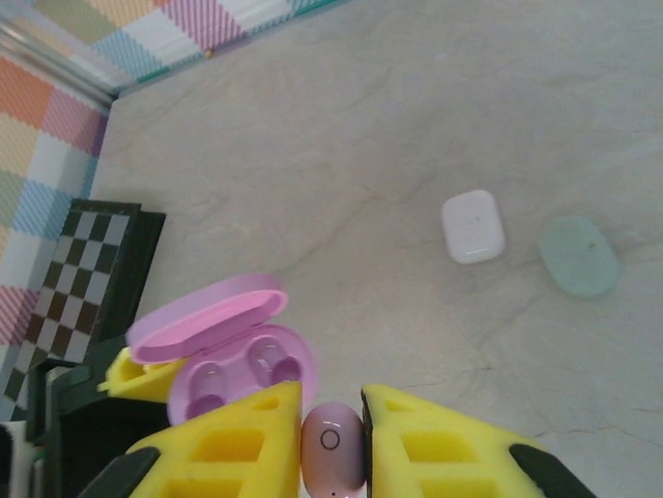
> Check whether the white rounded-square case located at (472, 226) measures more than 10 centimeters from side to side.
no
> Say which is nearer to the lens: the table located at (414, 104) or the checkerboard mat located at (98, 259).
the table
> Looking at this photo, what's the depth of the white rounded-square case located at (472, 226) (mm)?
roughly 327 millimeters
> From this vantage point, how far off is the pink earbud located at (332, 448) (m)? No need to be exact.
roughly 0.09 meters
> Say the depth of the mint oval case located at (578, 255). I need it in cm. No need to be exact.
roughly 28 centimeters
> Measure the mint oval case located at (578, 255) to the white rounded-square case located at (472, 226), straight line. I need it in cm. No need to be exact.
roughly 8 centimeters
